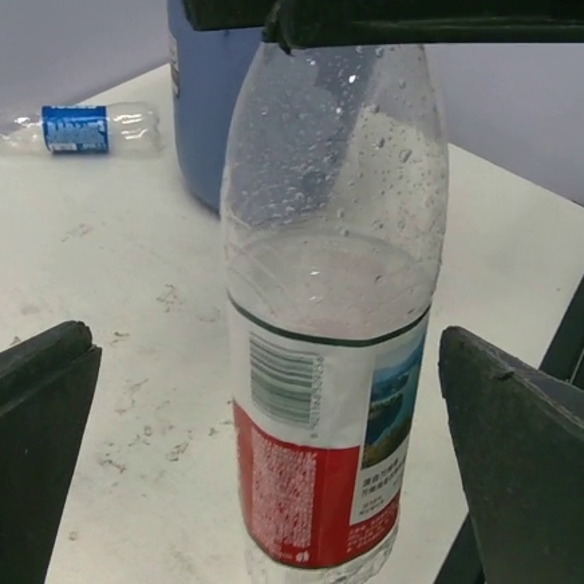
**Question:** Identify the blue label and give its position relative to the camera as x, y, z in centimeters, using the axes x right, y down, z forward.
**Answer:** -25.5, -17.7, 70.8

